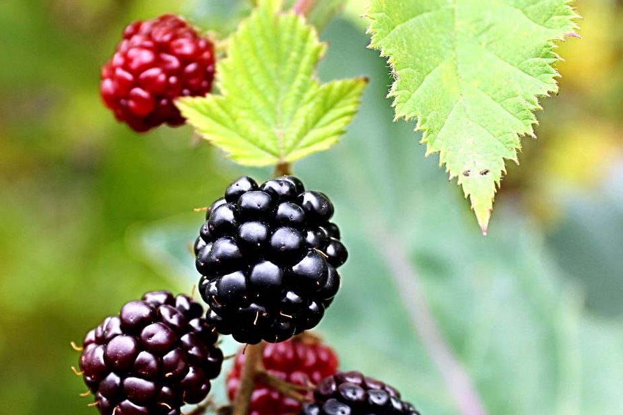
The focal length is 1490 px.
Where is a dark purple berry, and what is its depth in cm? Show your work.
Location: (149, 361)
Edge pixels: (98, 408), (201, 314)
Apparent span = sqrt((201 - 98)^2 + (408 - 314)^2) = 139 px
Physical span ≈ 1.8 cm
Depth = focal length * physical span / apparent span = 1490 * 1.8 / 139 = 19.3 cm
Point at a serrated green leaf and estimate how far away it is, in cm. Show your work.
Location: (273, 93)
Edge pixels: (241, 163), (306, 23)
Apparent span = sqrt((306 - 241)^2 + (163 - 23)^2) = 154 px
Physical span ≈ 2.0 cm
Depth = focal length * physical span / apparent span = 1490 * 2.0 / 154 = 19.4 cm
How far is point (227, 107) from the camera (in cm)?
19.6
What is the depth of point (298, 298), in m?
0.186
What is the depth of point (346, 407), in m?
0.203
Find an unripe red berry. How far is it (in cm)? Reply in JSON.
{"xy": [273, 402], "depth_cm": 21.7}
